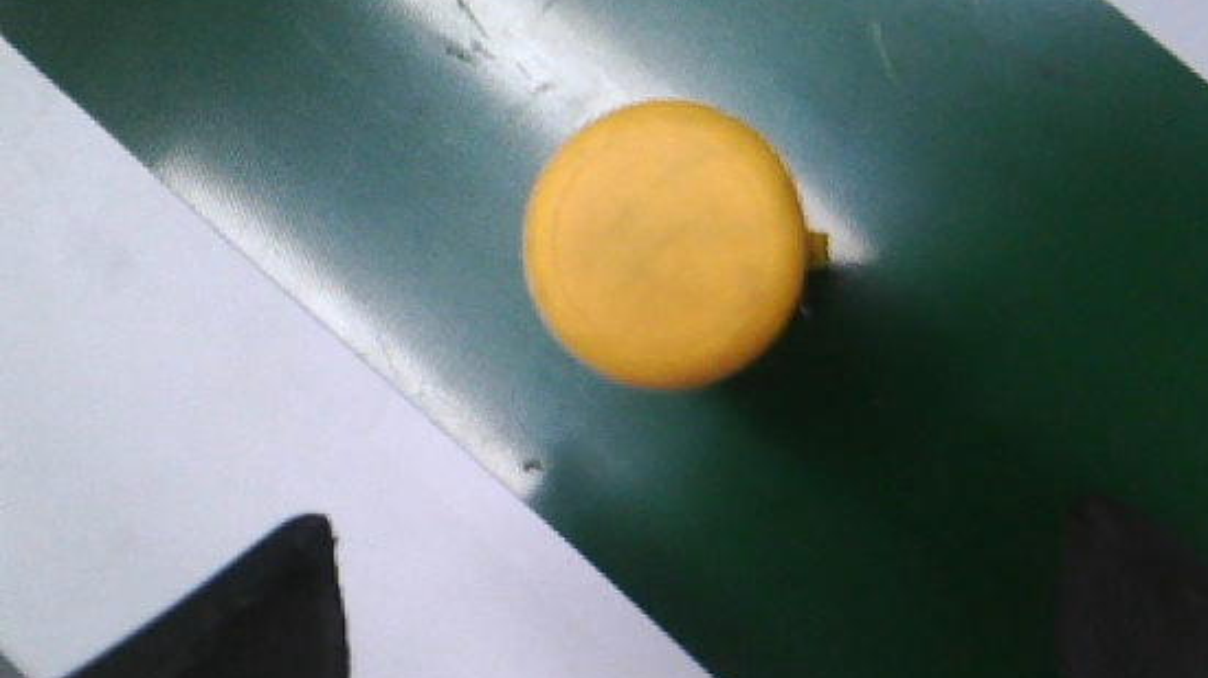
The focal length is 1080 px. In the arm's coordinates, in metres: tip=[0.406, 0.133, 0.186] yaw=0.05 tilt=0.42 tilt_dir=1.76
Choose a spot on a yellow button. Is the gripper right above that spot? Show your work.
Yellow button: pixel (666, 244)
Spot straight below the gripper: (751, 486)
Gap right in the image ≈ -0.003 m
Gap up in the image ≈ 0.035 m
Image right, in the arm's axes = (cos(yaw), sin(yaw)) = (cos(0.05), sin(0.05)) = (0.999, 0.050)
Image up, in the arm's axes = (-sin(yaw), cos(yaw)) = (-0.050, 0.999)
Move = gap right × image right + gap up × image up = -0.003 × (0.999, 0.050) + 0.035 × (-0.050, 0.999) = (-0.005, 0.035) m
New position = tip + move = (0.406, 0.133) + (-0.005, 0.035) = (0.401, 0.168) m
Distance to move = √((-0.005)² + 0.035²) = 0.035 m
Lined up (within 0.02 m)? 0.035 ≥ 0.02, so no
